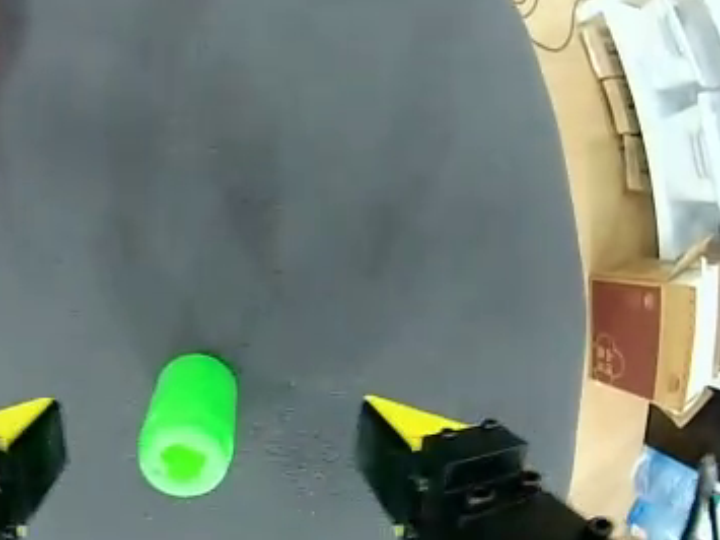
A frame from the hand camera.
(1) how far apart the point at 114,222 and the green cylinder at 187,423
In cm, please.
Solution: 7.8 cm.
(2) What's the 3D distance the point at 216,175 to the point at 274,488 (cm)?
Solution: 12.3 cm.
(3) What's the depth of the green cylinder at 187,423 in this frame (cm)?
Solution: 9.6 cm.
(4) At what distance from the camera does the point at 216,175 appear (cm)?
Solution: 14.0 cm.
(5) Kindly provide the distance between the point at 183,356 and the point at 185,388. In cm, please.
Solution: 2.7 cm.
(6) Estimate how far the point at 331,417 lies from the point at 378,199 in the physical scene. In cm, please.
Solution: 8.3 cm.
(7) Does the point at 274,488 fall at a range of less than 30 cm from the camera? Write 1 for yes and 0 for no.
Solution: 1
